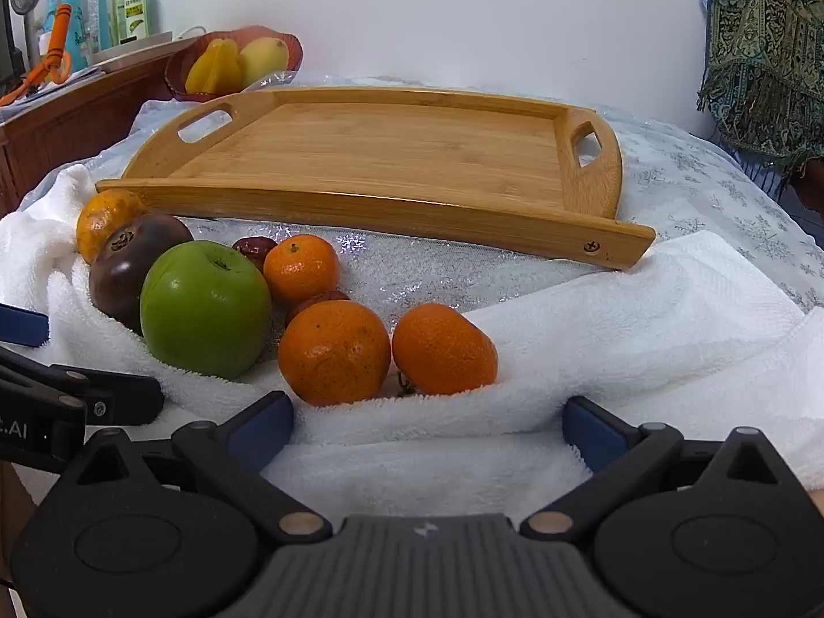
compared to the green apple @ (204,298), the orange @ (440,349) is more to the right in this shot.
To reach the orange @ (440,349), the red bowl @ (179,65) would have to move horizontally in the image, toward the right.
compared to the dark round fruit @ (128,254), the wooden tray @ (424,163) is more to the right in this shot.
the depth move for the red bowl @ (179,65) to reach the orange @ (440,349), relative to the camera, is closer
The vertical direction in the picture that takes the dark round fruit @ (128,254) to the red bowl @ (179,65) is up.
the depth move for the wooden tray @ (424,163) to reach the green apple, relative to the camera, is closer
